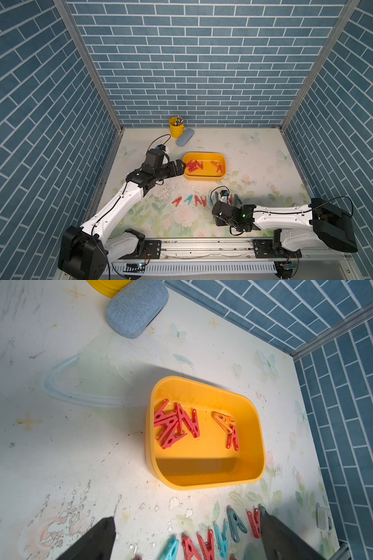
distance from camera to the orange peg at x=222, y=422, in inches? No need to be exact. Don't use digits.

fourteen inches

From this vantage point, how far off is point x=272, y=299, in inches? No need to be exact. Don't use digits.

nineteen inches

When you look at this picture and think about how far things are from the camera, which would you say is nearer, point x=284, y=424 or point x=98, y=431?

point x=98, y=431

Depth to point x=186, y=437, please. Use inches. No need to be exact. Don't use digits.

twelve inches

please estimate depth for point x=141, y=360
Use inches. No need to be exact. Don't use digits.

twelve inches

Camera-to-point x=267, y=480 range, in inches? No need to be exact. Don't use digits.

sixteen inches

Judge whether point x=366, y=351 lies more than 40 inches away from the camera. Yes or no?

no

